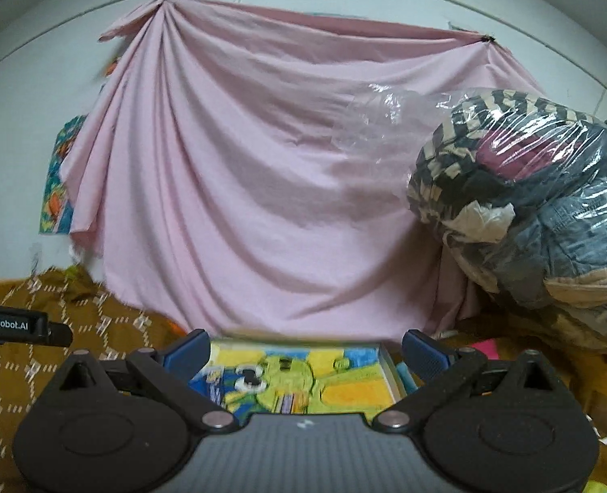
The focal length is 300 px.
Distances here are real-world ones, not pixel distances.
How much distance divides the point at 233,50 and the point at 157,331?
0.663 metres

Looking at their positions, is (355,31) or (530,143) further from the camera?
(355,31)

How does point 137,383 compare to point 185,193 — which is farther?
point 185,193

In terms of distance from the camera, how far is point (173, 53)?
0.636 m

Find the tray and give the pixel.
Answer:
(389,362)

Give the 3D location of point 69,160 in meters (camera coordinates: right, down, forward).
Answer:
(-0.567, -0.216, 0.544)

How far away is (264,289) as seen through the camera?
59.1 cm

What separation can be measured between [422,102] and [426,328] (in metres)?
0.438

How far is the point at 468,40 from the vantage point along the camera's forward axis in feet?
2.184

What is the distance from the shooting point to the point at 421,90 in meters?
0.624

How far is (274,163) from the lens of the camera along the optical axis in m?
0.618

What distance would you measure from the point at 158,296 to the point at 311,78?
58.1cm

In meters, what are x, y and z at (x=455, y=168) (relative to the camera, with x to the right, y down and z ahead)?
(0.214, -0.113, 0.378)

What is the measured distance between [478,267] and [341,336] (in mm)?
286

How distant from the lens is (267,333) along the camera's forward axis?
55.8 cm

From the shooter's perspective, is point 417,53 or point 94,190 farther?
point 417,53

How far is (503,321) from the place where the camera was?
0.498 metres

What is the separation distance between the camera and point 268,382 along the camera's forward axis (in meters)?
0.474
